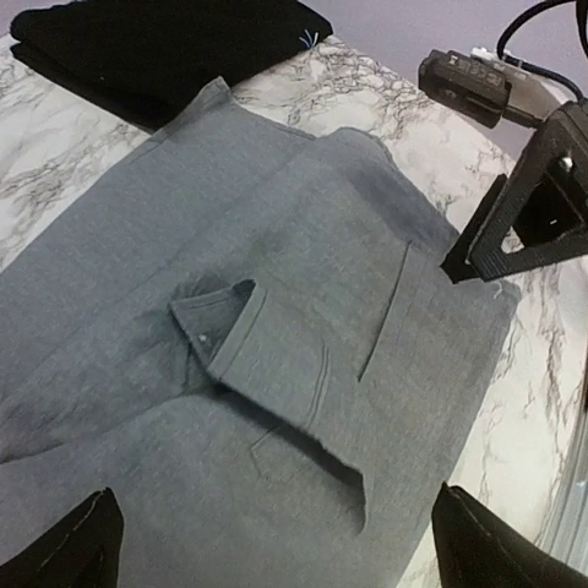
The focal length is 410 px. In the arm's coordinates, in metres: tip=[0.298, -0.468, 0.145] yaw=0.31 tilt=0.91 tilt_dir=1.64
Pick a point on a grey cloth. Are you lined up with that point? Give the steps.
Grey cloth: pixel (272, 312)
Where the gripper would land if lowered straight down: (210, 499)
Offset right in the image ≈ 0.032 m
Offset up in the image ≈ 0.106 m
Image right, in the arm's axes = (cos(yaw), sin(yaw)) = (cos(0.31), sin(0.31)) = (0.952, 0.305)
Image up, in the arm's axes = (-sin(yaw), cos(yaw)) = (-0.305, 0.952)
Move = offset right × image right + offset up × image up = 0.032 × (0.952, 0.305) + 0.106 × (-0.305, 0.952) = (-0.002, 0.111) m
Goal = tip + move = (0.298, -0.468) + (-0.002, 0.111) = (0.296, -0.357) m
Length of the move = √((-0.002)² + 0.111²) = 0.111 m
Lined up (within 0.02 m)? 0.111 ≥ 0.02, so no
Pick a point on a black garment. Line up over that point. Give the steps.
Black garment: pixel (139, 58)
Where the gripper would land if lowered straight down: (210, 499)
Offset right in the image ≈ -0.089 m
Offset up in the image ≈ 0.335 m
Image right, in the arm's axes = (cos(yaw), sin(yaw)) = (cos(0.31), sin(0.31)) = (0.952, 0.305)
Image up, in the arm's axes = (-sin(yaw), cos(yaw)) = (-0.305, 0.952)
Move = offset right × image right + offset up × image up = -0.089 × (0.952, 0.305) + 0.335 × (-0.305, 0.952) = (-0.187, 0.292) m
Goal = tip + move = (0.298, -0.468) + (-0.187, 0.292) = (0.111, -0.176) m
Length of the move = √((-0.187)² + 0.292²) = 0.347 m
Lined up already (within 0.02 m)? 0.347 ≥ 0.02, so no
